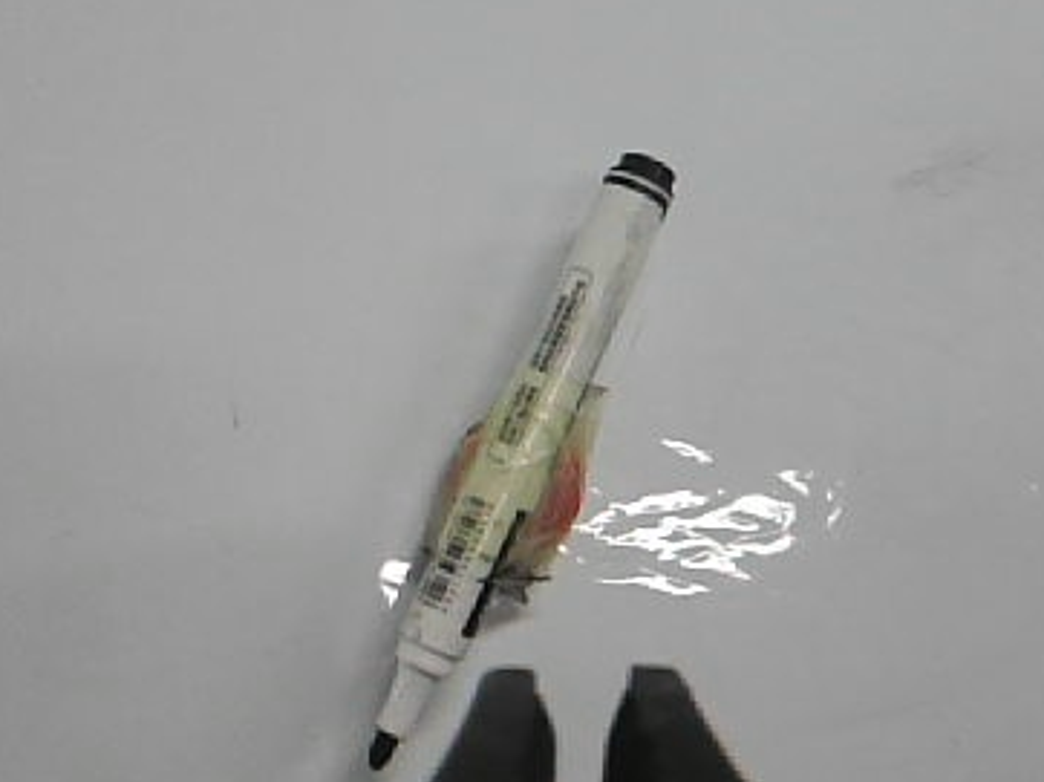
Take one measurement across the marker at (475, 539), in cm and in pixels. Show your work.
Physical span ~ 13.4 cm
Edge pixels: (370, 762), (655, 160)
Span in pixels = sqrt((655 - 370)**2 + (762 - 160)**2) = 666 px
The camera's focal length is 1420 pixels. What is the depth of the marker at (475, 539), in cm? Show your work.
Depth = focal length * physical span / span in pixels = 1420 * 13.4 / 666 = 28.6 cm
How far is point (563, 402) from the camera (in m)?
0.29
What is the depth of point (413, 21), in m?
0.31
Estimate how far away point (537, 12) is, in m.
0.32
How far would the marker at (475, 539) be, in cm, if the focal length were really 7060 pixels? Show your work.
Depth = focal length * physical span / span in pixels = 7060 * 13.4 / 666 = 142.0 cm
